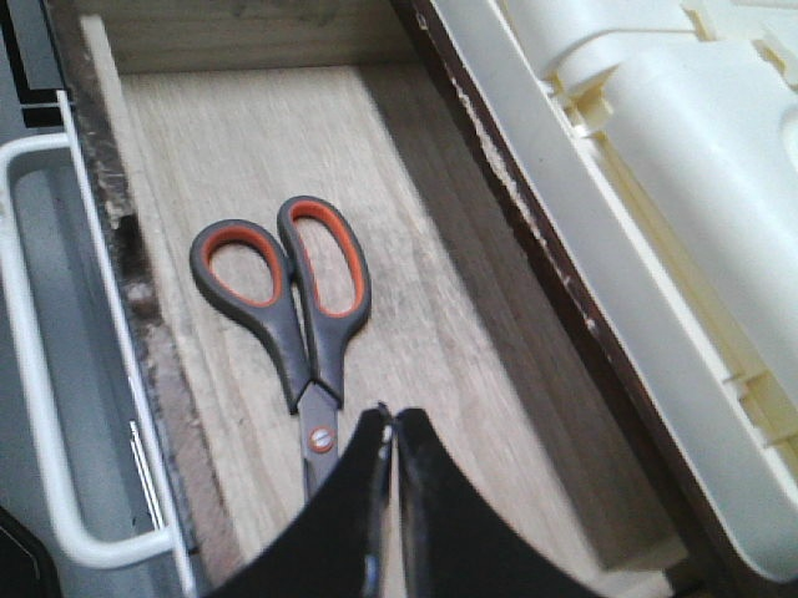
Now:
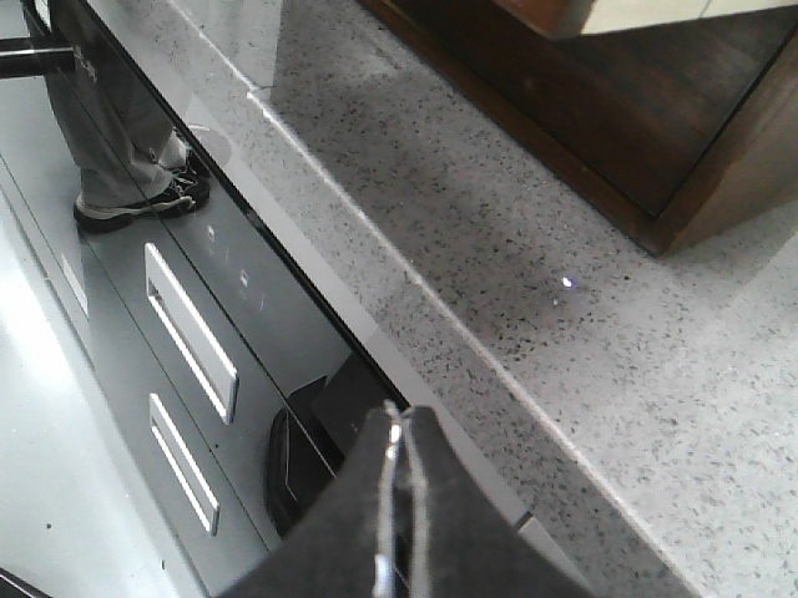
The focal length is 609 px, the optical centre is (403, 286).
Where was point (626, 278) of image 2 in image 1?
out of view
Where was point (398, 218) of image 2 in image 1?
out of view
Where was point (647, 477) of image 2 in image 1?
out of view
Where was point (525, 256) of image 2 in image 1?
out of view
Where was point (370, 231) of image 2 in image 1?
out of view
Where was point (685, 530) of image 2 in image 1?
out of view
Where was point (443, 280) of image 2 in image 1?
out of view
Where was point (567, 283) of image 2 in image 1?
out of view
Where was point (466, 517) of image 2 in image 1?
on the gripper
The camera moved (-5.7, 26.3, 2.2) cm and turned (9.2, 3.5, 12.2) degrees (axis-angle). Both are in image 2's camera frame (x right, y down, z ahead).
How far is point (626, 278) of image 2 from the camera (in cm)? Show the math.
In image 1: out of view, so can't triangulate
Depth by eye ~ 27.3 cm
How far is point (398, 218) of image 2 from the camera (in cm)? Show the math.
In image 1: out of view, so can't triangulate
Depth by eye ~ 26.1 cm
